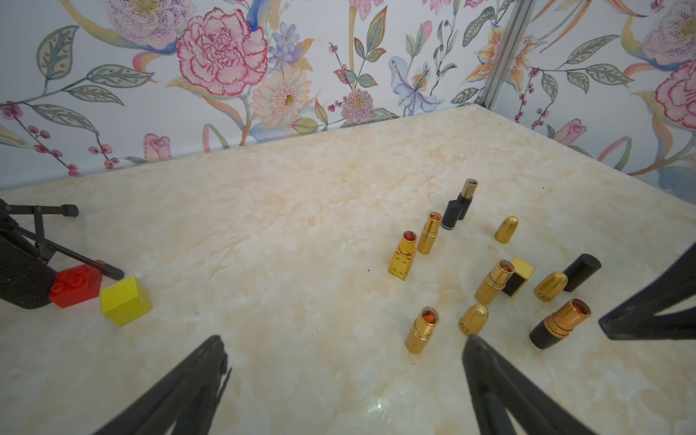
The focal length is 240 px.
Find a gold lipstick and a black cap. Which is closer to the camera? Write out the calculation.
Gold lipstick: at (429, 234), depth ≈ 31.9 cm
Black cap: at (581, 269), depth ≈ 28.7 cm
Compare the depths: 28.7 < 31.9
Closer to the camera: black cap
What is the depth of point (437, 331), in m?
0.266
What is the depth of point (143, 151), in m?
0.489
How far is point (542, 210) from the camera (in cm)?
41.8
